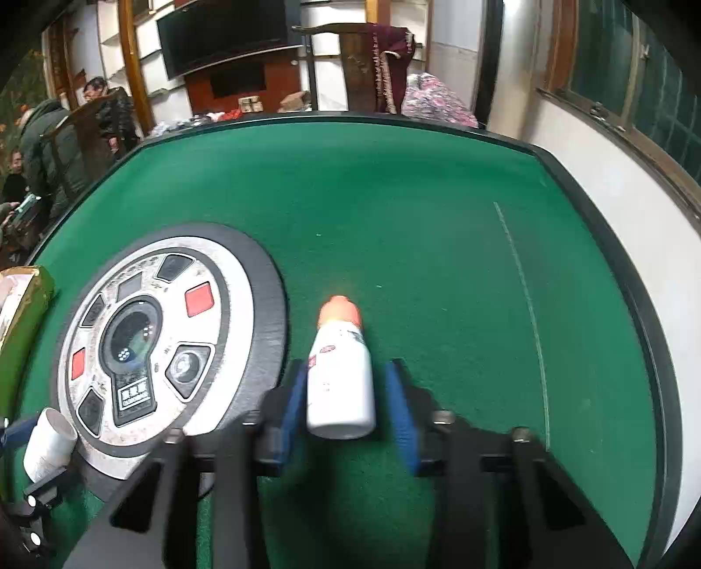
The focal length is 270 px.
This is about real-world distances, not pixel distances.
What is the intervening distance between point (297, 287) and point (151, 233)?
176 mm

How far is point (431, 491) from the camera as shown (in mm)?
92

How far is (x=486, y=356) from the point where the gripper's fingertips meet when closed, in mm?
75

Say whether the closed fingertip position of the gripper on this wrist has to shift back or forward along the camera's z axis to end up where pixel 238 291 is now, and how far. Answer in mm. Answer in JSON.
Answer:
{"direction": "forward", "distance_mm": 30}

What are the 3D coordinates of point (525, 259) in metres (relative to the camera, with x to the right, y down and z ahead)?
(0.139, -0.029, 0.175)

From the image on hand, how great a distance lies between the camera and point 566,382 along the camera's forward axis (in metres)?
0.12

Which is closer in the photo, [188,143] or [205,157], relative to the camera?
[205,157]

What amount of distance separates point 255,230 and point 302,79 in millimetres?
2050

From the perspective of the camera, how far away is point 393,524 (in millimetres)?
84

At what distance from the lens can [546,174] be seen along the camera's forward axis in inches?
11.09

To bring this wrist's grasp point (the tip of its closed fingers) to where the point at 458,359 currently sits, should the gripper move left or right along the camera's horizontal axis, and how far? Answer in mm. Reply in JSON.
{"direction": "right", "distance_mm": 58}

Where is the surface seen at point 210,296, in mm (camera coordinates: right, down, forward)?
(-87, 0, 157)

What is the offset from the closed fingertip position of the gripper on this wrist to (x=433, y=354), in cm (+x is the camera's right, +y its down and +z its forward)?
(4.4, -0.6, 0.4)

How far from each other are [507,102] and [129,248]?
181.4 centimetres

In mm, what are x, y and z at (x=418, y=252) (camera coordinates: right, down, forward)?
(49, -30, 178)

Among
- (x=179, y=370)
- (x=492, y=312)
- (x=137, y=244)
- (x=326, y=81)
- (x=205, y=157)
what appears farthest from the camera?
(x=326, y=81)

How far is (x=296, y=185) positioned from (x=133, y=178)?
0.33 meters

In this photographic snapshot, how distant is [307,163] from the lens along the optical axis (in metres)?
0.27

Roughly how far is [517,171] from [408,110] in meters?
1.10

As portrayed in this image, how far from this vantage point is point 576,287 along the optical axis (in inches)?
6.22

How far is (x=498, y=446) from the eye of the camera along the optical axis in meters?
0.07

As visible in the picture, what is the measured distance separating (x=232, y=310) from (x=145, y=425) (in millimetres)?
88

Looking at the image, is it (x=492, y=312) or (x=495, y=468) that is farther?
(x=492, y=312)

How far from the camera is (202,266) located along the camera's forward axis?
17.4cm

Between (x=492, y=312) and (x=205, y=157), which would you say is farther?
(x=205, y=157)

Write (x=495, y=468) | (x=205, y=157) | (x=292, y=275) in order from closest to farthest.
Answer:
(x=495, y=468) < (x=292, y=275) < (x=205, y=157)

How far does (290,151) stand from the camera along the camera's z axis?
0.29m
